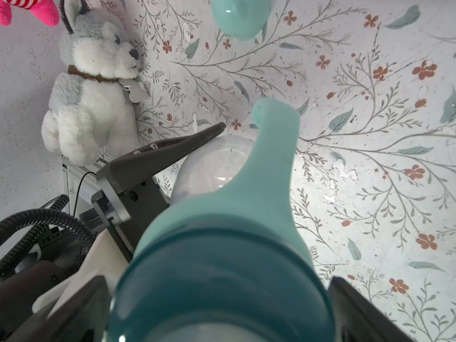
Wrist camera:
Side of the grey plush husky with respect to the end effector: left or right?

left

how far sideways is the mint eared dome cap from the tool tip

right 23 millimetres

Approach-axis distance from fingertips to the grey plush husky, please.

312 millimetres

